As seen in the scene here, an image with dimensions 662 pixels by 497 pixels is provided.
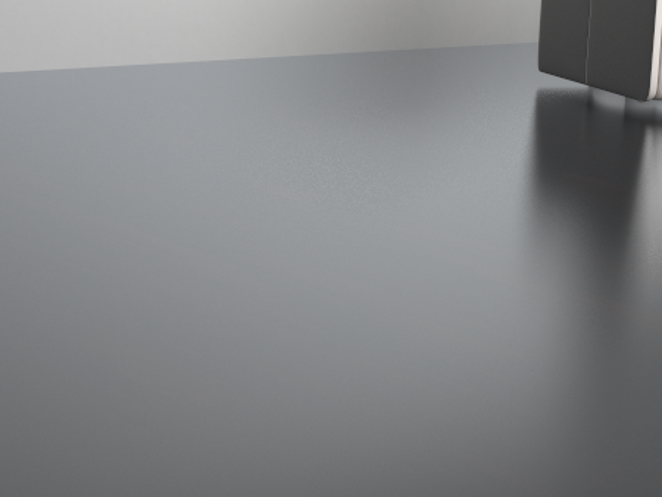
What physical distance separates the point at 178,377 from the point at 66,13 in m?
3.37

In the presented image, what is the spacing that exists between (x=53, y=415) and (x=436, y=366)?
599mm

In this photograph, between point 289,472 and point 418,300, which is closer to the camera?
point 289,472

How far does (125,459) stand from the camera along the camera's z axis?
1746mm

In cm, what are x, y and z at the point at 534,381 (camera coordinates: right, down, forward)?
(32, 20, 207)

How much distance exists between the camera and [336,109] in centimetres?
454

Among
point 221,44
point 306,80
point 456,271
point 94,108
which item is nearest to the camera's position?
point 456,271

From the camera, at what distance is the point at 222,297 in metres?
2.41

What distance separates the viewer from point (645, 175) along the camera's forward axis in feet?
12.1

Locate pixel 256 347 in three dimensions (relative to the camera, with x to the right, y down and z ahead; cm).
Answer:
(-12, 15, 217)

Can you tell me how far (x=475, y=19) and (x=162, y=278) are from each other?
4646 millimetres

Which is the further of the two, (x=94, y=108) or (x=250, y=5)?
(x=250, y=5)

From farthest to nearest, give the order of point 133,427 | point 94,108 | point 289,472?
1. point 94,108
2. point 133,427
3. point 289,472

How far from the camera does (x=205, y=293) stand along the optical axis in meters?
2.43

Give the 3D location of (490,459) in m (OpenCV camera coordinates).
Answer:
(0.21, 0.28, 1.79)

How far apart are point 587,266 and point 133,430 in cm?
121

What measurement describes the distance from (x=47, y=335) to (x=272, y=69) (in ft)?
11.2

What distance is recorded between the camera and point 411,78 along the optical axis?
214 inches

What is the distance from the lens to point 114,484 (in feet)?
5.50

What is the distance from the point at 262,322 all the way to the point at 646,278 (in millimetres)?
846

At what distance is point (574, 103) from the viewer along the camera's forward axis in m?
4.99

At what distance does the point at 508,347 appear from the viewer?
2218 millimetres
